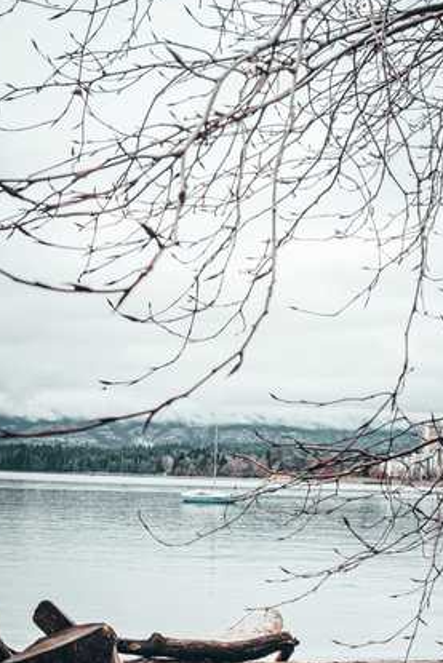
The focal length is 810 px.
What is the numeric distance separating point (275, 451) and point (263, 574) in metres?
20.7

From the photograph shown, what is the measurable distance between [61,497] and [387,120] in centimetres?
7191

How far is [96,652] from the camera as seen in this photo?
3.95 m

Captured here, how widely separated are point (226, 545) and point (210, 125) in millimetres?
30263

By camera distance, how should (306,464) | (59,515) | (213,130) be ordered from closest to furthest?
(213,130) < (306,464) < (59,515)

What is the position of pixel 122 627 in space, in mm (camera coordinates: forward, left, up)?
(13678, 1702, -5085)

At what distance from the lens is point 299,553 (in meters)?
28.5

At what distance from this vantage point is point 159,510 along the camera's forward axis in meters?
58.5

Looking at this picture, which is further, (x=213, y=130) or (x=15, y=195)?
(x=213, y=130)

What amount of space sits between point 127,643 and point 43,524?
35.8 meters

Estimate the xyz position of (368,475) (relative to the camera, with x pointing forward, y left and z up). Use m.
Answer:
(2.66, -0.49, -0.48)

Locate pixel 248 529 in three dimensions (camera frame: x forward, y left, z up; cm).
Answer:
(3952, -134, -980)

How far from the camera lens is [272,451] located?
2.93 m

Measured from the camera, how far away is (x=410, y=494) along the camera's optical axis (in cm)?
322

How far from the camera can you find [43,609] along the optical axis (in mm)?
4499

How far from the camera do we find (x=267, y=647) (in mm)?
4887

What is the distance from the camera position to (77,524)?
3921 cm

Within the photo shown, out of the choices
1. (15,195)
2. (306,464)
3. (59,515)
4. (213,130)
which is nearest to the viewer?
(15,195)

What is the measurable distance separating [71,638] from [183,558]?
2371 centimetres

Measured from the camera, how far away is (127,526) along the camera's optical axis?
4026cm

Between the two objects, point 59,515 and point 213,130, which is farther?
point 59,515

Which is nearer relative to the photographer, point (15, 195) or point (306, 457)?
point (15, 195)

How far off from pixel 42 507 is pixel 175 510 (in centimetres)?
1101
